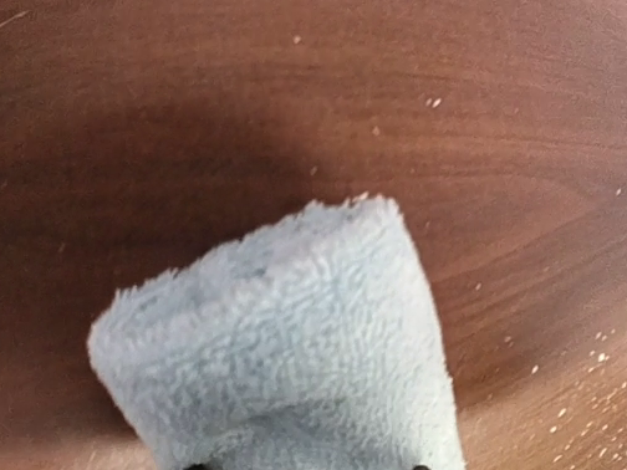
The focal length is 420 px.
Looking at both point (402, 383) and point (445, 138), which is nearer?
point (402, 383)

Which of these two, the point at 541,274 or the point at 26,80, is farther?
the point at 541,274

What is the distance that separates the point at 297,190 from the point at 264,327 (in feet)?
0.182

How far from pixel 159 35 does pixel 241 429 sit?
11.2cm

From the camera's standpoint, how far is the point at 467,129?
0.149 meters

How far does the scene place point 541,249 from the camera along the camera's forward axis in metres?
0.165

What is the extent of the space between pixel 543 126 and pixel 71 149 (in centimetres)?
18.2

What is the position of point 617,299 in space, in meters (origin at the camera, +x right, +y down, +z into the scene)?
(0.170, 0.032, 0.190)

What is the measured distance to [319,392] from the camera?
8.5cm

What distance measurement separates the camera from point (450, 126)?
0.481 ft

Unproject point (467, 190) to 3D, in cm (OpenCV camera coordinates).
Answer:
(5.7, -1.7, 14.9)

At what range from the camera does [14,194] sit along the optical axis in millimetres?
99

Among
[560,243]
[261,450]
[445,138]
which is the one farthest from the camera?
[560,243]

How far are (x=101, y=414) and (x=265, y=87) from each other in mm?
113

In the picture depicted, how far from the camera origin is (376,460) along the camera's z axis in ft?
0.277

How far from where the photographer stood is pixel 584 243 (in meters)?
0.176

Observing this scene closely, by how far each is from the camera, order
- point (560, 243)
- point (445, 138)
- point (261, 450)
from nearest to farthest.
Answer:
1. point (261, 450)
2. point (445, 138)
3. point (560, 243)

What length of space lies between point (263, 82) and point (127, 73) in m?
0.041

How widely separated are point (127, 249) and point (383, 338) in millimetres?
74

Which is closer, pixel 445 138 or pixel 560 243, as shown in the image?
pixel 445 138

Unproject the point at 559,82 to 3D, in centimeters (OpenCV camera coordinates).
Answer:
(11.7, -7.5, 16.9)

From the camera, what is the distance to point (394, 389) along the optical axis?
89 millimetres

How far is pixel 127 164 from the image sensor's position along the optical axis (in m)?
0.111
